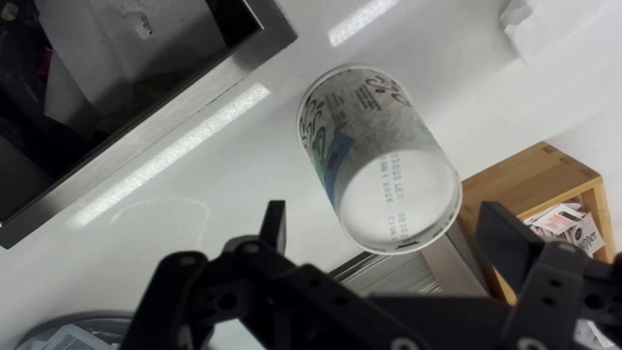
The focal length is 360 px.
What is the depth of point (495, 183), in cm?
28.0
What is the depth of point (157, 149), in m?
0.266
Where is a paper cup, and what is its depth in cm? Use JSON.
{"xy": [379, 160], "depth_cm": 15.8}
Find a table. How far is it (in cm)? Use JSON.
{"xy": [243, 160], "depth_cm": 27.6}
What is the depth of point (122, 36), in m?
0.354
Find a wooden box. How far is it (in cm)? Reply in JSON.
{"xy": [525, 182], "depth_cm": 26.7}
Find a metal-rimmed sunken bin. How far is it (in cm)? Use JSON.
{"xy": [150, 127], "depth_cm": 25.5}
